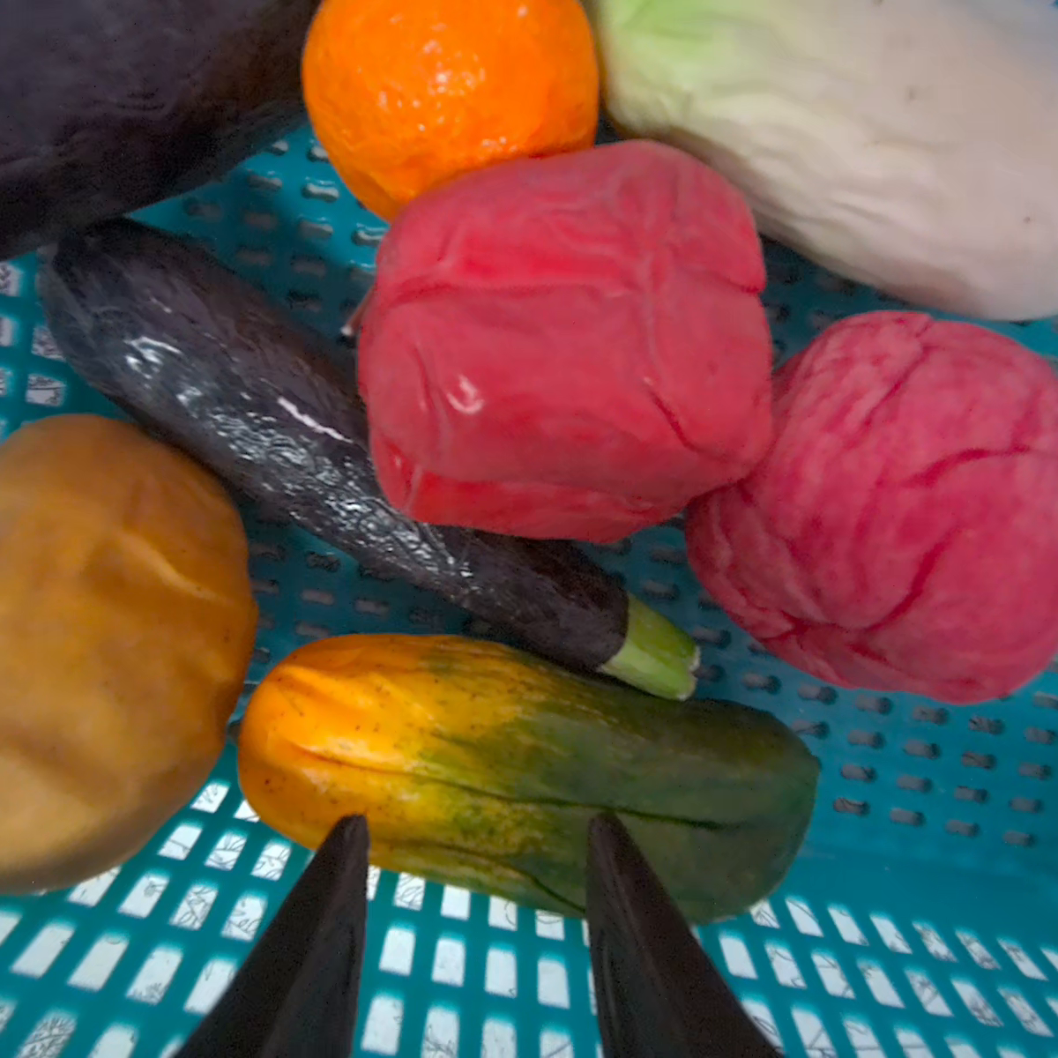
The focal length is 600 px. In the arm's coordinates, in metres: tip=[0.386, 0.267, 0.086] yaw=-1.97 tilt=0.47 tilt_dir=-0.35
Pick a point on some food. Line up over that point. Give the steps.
Food: pixel (71, 626)
Spot straight below the gripper: (474, 783)
Offset right in the image ≈ -0.071 m
Offset up in the image ≈ 0.032 m
Image right, in the arm's axes = (cos(yaw), sin(yaw)) = (cos(-1.97), sin(-1.97)) = (-0.389, -0.921)
Image up, in the arm's axes = (-sin(yaw), cos(yaw)) = (0.921, -0.389)
Move = offset right * image right + offset up * image up = -0.071 * (-0.389, -0.921) + 0.032 * (0.921, -0.389) = (0.057, 0.053) m
Goal = tip + move = (0.386, 0.267) + (0.057, 0.053) = (0.443, 0.320) m
Length of the move = sqrt(0.057^2 + 0.053^2) = 0.078 m
Already lined up (within 0.02 m)? 0.078 >= 0.02, so no
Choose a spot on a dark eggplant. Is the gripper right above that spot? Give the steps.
Dark eggplant: pixel (172, 336)
Spot straight below the gripper: (474, 783)
Offset right in the image ≈ -0.059 m
Offset up in the image ≈ 0.084 m
Image right, in the arm's axes = (cos(yaw), sin(yaw)) = (cos(-1.97), sin(-1.97)) = (-0.389, -0.921)
Image up, in the arm's axes = (-sin(yaw), cos(yaw)) = (0.921, -0.389)
Move = offset right * image right + offset up * image up = -0.059 * (-0.389, -0.921) + 0.084 * (0.921, -0.389) = (0.100, 0.022) m
Goal = tip + move = (0.386, 0.267) + (0.100, 0.022) = (0.486, 0.289) m
Length of the move = sqrt(0.100^2 + 0.022^2) = 0.102 m
Lined up (within 0.02 m)? 0.102 >= 0.02, so no
